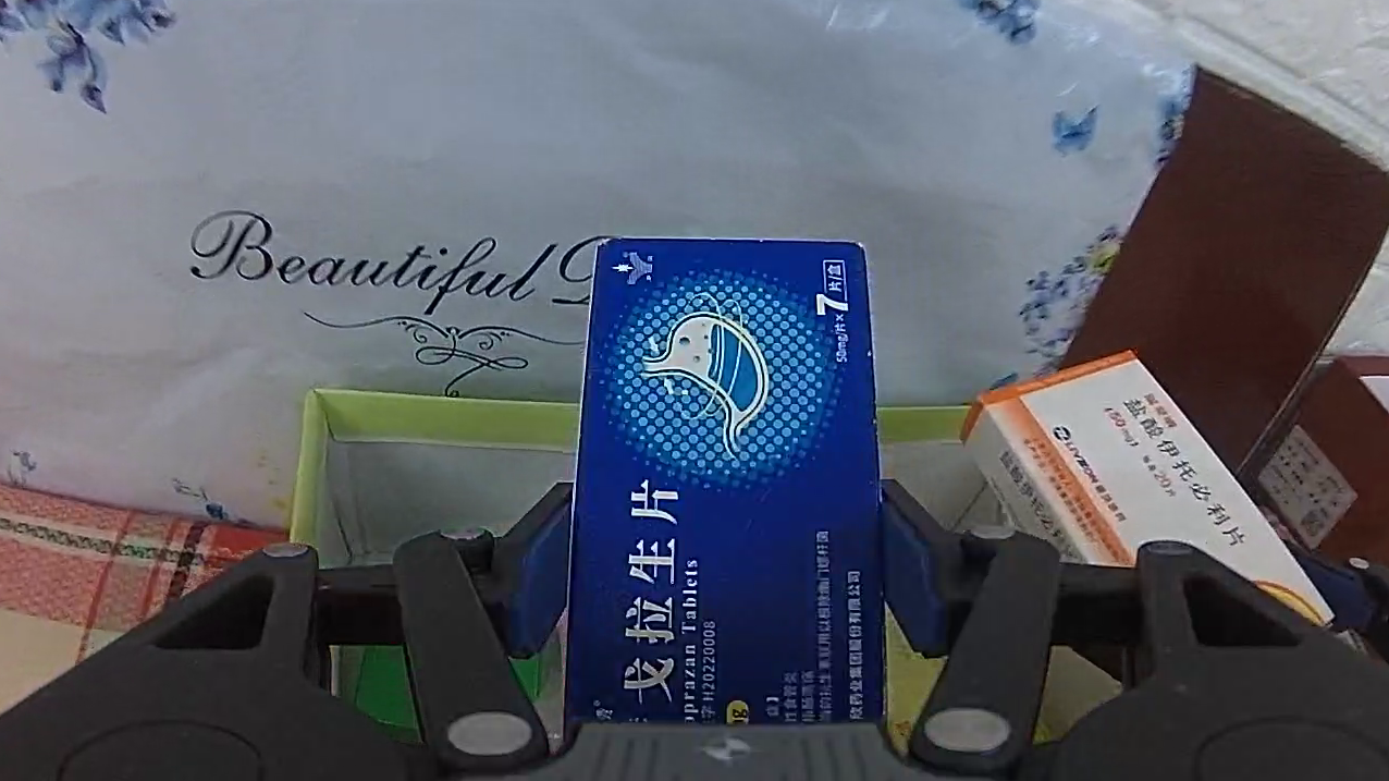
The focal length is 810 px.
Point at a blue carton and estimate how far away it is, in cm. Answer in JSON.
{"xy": [727, 495], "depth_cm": 12.7}
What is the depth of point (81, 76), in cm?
16.7
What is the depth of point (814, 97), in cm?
22.6
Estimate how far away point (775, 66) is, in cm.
21.9
